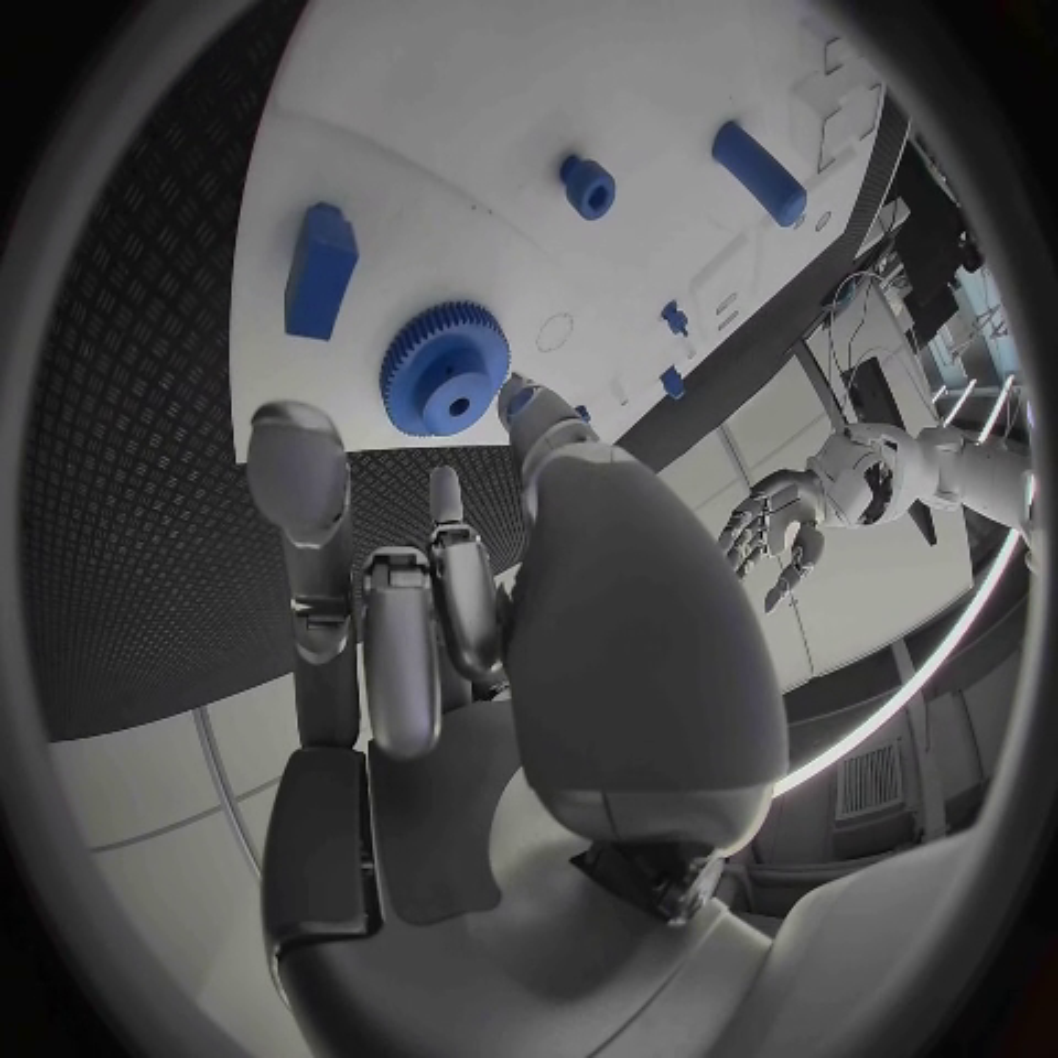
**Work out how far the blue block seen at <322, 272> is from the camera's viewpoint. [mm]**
49 mm.

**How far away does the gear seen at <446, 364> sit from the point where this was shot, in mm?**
111 mm.

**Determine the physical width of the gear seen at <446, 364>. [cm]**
5.9 cm.

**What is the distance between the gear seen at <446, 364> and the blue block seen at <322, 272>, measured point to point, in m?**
0.064 m.

